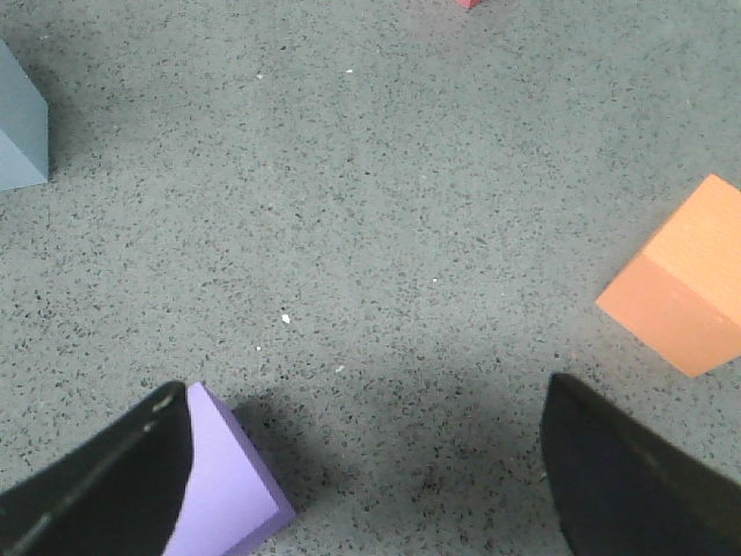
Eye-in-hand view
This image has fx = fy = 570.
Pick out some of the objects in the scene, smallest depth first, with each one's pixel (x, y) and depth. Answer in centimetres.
1. purple block: [232, 499]; 21.1 cm
2. orange block: [680, 294]; 25.5 cm

